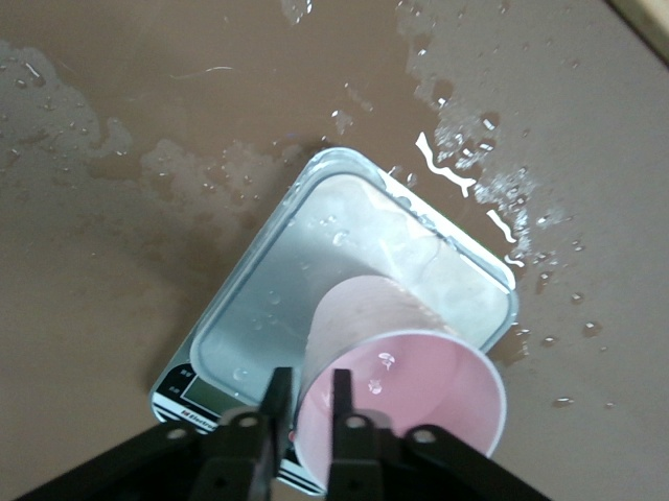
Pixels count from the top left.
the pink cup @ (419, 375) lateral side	right
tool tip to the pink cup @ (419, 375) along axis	42 mm
